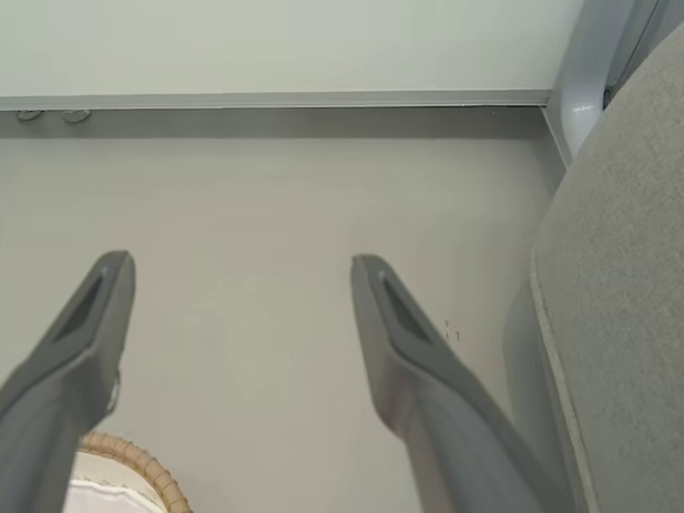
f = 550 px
what's the real distance the spot at pixel [477, 236] to the spot at pixel [133, 478]
No need to be exact. 43cm
What depth does the camera see the spot at pixel [133, 478] at? No need to be exact. 28cm
What distance is the spot at pixel [123, 162] from the camera at? No need to be exact. 67cm
Camera-wise, the spot at pixel [477, 236] or the spot at pixel [282, 331], which is closer? The spot at pixel [282, 331]
What is the distance between the camera and the spot at pixel [452, 493]? No need to be exact. 7cm
Would you say the spot at pixel [193, 409] is behind the spot at pixel [377, 293], depth-wise, from the camera's view? (Y/N) Y
Find the real distance, not the image one, between the spot at pixel [282, 331] and the spot at pixel [193, 409]. No need to be exact. 11cm
